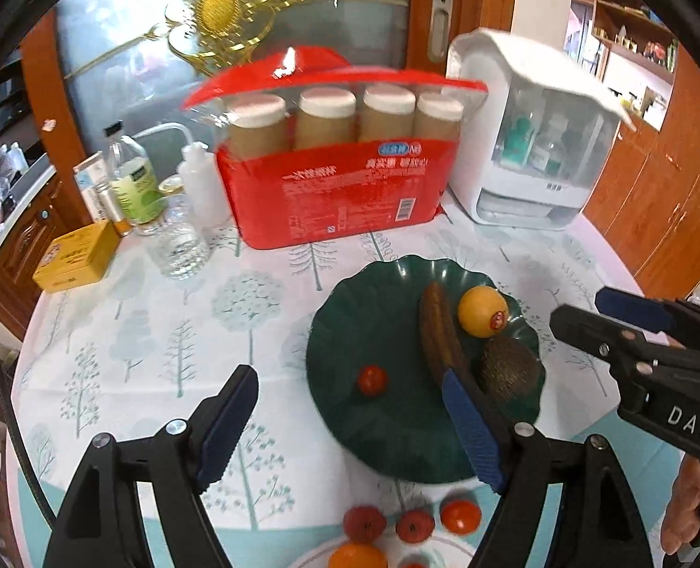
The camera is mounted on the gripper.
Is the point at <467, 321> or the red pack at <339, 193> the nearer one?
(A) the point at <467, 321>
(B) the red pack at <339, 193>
(A) the point at <467, 321>

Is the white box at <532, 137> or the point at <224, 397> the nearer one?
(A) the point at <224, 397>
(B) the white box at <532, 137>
(A) the point at <224, 397>

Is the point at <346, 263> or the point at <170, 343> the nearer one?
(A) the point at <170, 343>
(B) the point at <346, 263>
(A) the point at <170, 343>

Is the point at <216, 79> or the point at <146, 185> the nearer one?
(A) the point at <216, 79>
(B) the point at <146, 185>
(A) the point at <216, 79>

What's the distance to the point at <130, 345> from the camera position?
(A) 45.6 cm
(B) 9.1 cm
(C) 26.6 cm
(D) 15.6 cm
(C) 26.6 cm

